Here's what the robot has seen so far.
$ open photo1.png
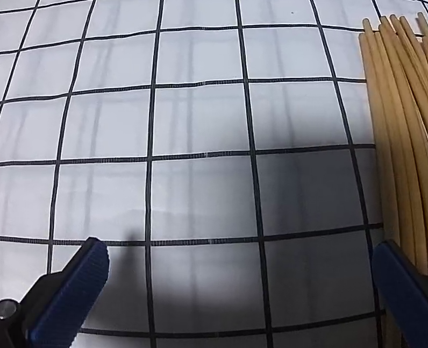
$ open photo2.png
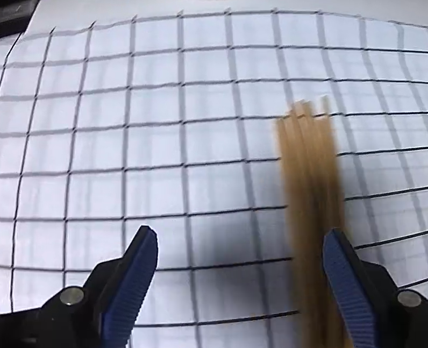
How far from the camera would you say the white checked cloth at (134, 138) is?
26.4 cm
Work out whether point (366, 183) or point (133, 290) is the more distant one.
point (366, 183)
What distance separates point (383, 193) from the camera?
24.7 cm
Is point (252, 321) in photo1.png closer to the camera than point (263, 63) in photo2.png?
yes
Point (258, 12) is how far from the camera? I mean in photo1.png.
17.9 cm
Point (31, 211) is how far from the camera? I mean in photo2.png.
23.7 cm
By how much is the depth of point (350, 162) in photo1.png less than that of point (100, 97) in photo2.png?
13.4 cm
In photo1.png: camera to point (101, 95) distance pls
16.3 cm
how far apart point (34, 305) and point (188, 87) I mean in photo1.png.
12.4 cm
